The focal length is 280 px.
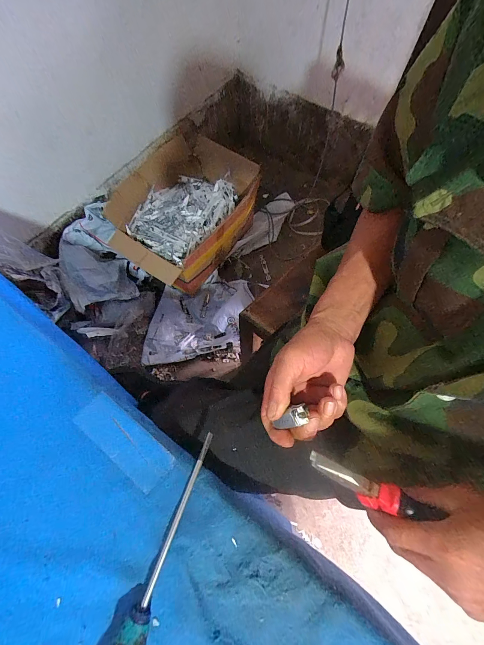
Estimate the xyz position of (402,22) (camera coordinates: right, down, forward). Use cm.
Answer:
(41.9, -78.1, 72.5)

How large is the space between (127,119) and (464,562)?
4.044 feet

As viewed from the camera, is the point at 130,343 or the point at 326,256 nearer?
the point at 326,256

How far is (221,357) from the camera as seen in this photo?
97.0cm

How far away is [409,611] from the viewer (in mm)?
727

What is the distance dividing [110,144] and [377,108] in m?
0.944

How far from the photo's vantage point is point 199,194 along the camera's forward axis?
1012mm

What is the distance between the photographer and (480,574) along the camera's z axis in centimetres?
19.9

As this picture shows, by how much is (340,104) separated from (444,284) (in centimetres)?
101.5

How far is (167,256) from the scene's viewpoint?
922mm

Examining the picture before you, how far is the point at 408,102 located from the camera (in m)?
0.271

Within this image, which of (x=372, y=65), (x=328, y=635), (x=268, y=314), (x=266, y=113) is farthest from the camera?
(x=266, y=113)

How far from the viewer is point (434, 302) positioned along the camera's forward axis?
240mm

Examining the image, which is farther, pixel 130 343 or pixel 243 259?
pixel 243 259

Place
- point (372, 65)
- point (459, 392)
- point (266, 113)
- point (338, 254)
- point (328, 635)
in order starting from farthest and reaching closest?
point (266, 113)
point (372, 65)
point (338, 254)
point (328, 635)
point (459, 392)

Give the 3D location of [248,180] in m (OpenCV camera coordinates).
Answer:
(0.024, -0.518, 1.012)

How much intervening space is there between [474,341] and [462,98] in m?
0.174

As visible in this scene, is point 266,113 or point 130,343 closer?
point 130,343

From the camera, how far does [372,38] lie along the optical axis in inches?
30.15

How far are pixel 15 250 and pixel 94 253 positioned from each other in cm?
22.7

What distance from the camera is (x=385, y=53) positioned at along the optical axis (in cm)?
79.0

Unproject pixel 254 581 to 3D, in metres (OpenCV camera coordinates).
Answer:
(0.011, 0.231, 0.248)

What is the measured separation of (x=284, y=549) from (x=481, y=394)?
0.217m
